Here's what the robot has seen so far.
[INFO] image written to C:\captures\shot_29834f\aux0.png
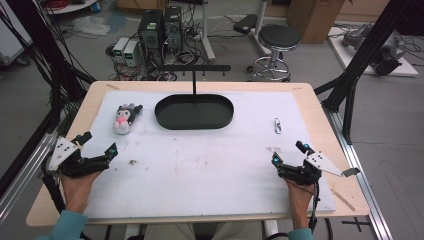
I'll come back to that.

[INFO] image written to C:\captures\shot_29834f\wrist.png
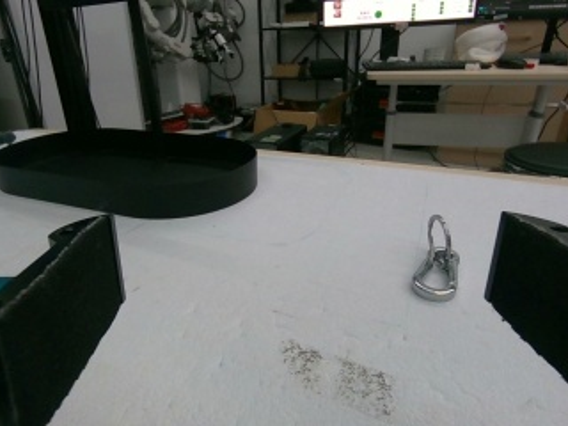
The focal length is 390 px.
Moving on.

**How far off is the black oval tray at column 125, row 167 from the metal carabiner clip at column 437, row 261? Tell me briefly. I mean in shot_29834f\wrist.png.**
My estimate is 347 mm.

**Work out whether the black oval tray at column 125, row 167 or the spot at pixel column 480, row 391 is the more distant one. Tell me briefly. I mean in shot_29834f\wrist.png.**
That's the black oval tray at column 125, row 167.

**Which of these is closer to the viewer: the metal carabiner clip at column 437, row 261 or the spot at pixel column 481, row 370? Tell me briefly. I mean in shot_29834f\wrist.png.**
the spot at pixel column 481, row 370

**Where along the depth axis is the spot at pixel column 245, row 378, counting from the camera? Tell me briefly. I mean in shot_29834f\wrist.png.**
The depth is 168 mm.

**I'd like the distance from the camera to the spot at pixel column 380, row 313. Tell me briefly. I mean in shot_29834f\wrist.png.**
Roughly 207 mm.

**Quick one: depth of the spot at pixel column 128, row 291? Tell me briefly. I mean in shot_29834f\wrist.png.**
223 mm.

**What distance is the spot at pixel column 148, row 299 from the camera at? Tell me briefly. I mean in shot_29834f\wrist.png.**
Its depth is about 218 mm.

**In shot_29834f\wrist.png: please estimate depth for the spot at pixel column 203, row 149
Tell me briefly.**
I'd say 441 mm.

